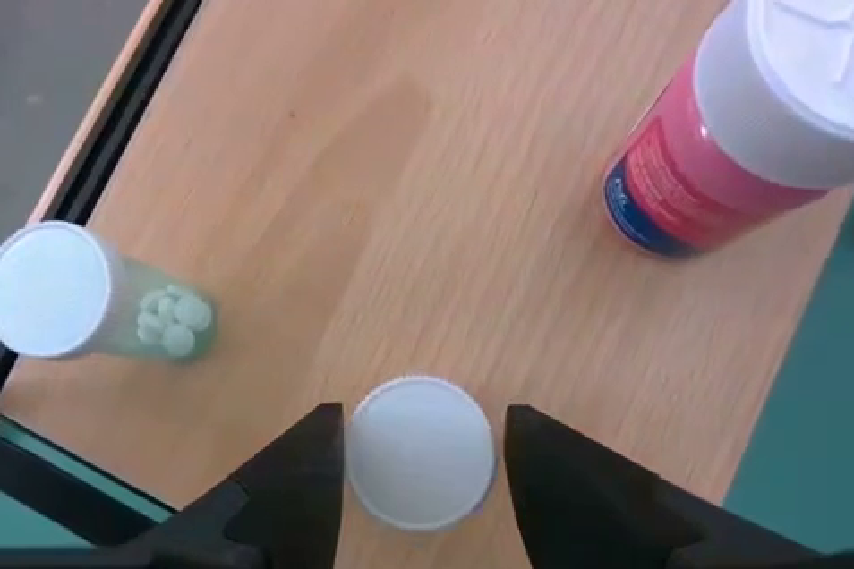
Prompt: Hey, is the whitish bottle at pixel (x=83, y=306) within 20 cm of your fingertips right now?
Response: yes

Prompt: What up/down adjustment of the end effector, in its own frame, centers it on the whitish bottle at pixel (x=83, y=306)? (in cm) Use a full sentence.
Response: In the tool frame, the vertical correction needed to align with the whitish bottle at pixel (x=83, y=306) is 2.1 cm up.

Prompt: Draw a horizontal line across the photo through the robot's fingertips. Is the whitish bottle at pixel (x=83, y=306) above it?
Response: Yes.

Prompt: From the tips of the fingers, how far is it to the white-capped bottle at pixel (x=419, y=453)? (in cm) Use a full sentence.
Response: Distance from the claw tips to the white-capped bottle at pixel (x=419, y=453) is estimated at 1.3 cm.

